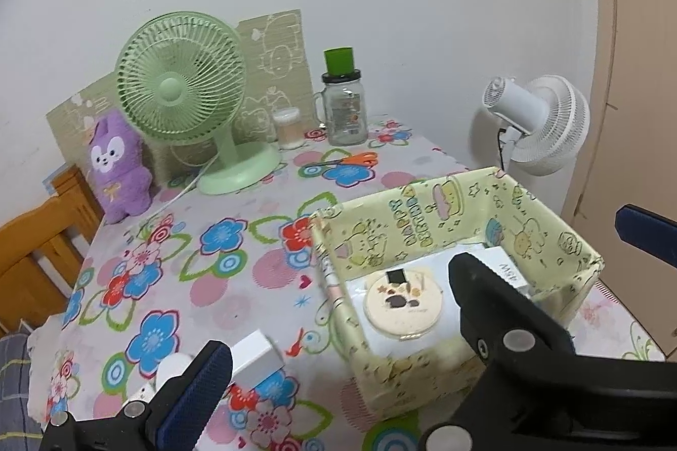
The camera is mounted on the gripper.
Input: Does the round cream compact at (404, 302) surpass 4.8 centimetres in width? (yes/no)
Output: Yes
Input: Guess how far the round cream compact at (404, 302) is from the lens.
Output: The depth is 27.8 centimetres.
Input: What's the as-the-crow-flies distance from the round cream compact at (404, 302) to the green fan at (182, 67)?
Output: Straight line: 40.2 centimetres.
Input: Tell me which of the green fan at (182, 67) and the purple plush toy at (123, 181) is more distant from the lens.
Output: I think the purple plush toy.
